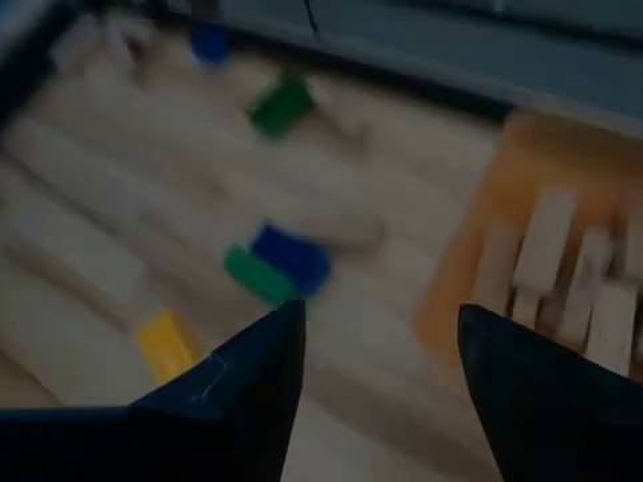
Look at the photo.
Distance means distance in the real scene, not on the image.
Between point (x=12, y=399) and point (x=342, y=170), the distance is 354 mm.
Point (x=223, y=174) sits 432 mm from the camera.
The image puts point (x=474, y=360) at a depth of 93 mm.
